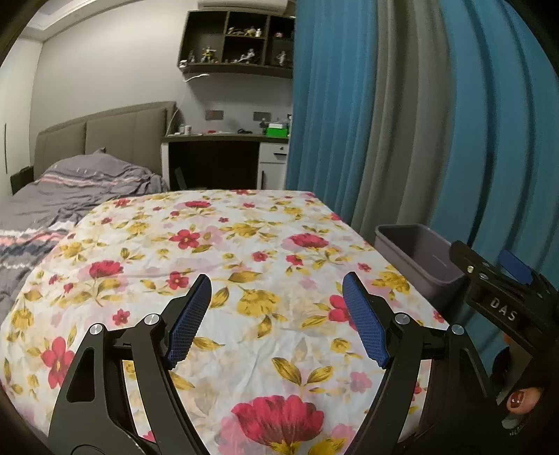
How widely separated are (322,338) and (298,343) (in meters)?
0.033

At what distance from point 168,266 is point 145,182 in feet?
4.019

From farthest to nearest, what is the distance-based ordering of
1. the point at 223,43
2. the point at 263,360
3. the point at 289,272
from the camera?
the point at 223,43 → the point at 289,272 → the point at 263,360

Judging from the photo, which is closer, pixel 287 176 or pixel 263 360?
pixel 263 360

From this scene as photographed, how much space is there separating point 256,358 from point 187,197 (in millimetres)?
576

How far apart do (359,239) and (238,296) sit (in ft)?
1.103

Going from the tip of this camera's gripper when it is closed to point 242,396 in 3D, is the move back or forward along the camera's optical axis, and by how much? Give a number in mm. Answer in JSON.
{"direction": "forward", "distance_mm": 31}

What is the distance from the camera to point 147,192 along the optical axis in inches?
47.09

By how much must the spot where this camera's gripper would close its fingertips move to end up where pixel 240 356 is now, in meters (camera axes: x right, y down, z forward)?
(-0.042, 0.119, 0.078)

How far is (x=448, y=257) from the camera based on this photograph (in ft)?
1.430

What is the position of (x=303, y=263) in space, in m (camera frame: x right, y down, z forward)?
(0.049, 0.076, 0.394)

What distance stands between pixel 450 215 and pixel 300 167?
1.002m

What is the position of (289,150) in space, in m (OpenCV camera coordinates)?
(0.089, -0.518, 1.469)

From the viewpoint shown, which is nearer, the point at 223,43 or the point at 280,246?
the point at 280,246

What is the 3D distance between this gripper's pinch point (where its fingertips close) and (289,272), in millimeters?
242

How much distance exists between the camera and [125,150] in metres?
1.394

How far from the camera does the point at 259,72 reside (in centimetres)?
158.9

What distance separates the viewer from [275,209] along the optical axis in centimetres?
62.5

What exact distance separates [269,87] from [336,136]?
1.332 m

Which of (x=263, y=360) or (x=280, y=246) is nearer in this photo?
(x=263, y=360)

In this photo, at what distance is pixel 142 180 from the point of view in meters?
1.249

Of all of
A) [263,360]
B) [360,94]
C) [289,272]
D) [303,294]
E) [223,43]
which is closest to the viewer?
[263,360]

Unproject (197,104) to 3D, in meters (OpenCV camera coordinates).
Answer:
(-0.744, -1.105, 1.676)

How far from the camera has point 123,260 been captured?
1.075 feet

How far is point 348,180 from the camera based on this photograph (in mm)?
768

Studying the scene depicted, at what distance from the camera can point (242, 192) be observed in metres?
0.742

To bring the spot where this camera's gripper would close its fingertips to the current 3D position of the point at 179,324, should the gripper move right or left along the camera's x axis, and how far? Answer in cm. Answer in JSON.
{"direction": "left", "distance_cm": 3.7}
